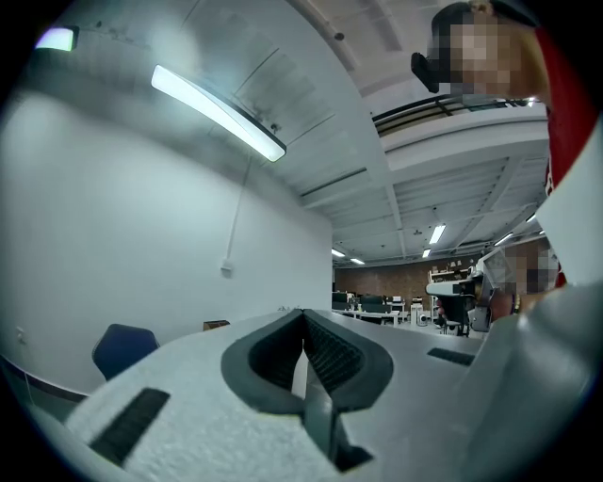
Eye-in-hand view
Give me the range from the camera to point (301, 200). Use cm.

225.4 centimeters

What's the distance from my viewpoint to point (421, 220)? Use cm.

262.3 centimeters

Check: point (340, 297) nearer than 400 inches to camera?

yes

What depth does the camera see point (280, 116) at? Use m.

1.053 meters

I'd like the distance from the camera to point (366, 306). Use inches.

145.3 inches

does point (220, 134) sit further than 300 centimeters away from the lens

no

